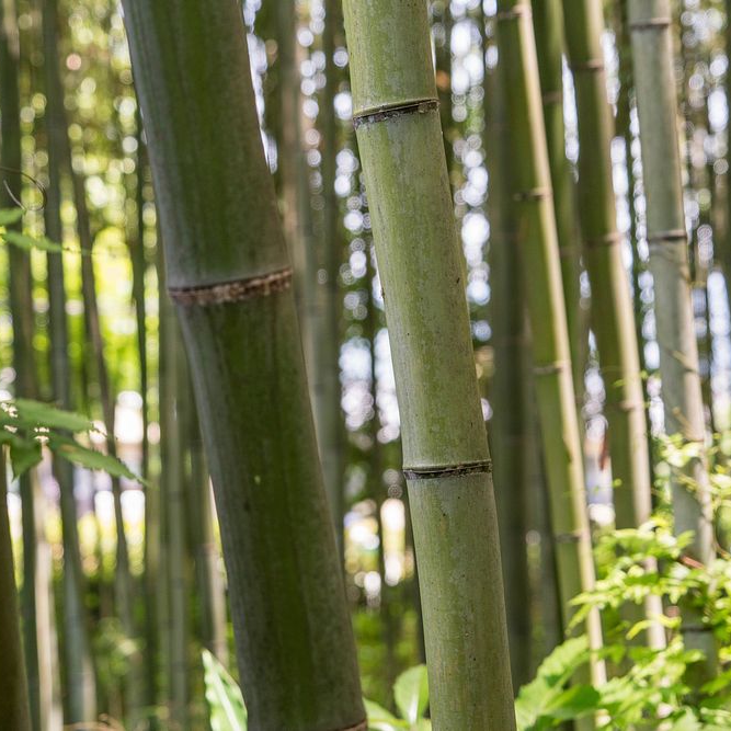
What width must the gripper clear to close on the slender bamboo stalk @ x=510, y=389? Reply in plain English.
Roughly 8 cm.
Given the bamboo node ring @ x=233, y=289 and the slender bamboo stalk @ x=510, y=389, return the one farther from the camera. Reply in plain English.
the slender bamboo stalk
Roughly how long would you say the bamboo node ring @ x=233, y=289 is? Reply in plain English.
About 10 cm.
